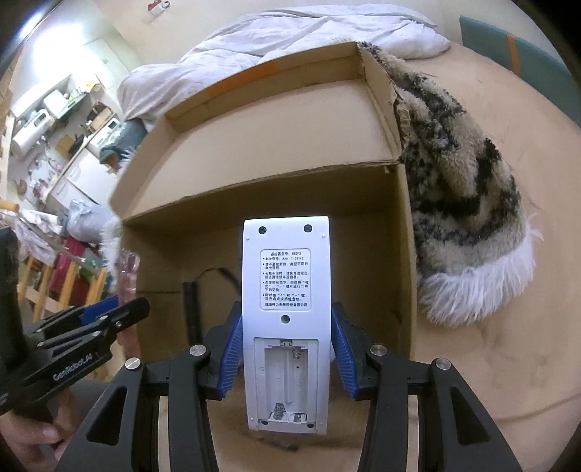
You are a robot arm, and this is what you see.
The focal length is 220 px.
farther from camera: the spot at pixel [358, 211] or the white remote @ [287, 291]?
The spot at pixel [358, 211].

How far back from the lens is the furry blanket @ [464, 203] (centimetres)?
Approximately 17.1 centimetres.

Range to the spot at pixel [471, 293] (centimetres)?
Approximately 13.9 centimetres.

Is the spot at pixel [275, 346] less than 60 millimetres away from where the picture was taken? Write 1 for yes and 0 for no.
0

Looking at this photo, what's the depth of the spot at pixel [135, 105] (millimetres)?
Approximately 390 millimetres.

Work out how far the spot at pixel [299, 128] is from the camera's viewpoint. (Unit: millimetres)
Approximately 158 millimetres.

